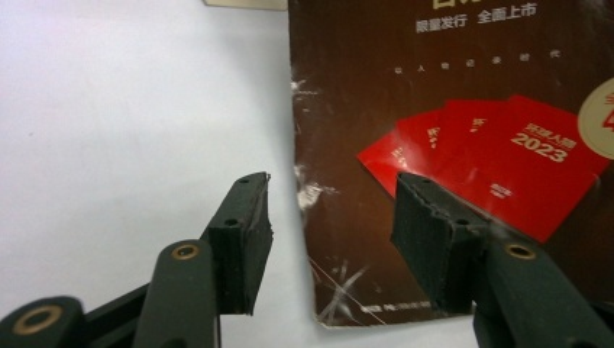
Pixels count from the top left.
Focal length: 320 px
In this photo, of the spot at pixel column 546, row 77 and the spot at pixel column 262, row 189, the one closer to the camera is the spot at pixel column 262, row 189.
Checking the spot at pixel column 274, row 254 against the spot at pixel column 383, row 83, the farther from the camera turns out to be the spot at pixel column 383, row 83.
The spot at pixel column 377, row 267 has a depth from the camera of 17.5 cm.
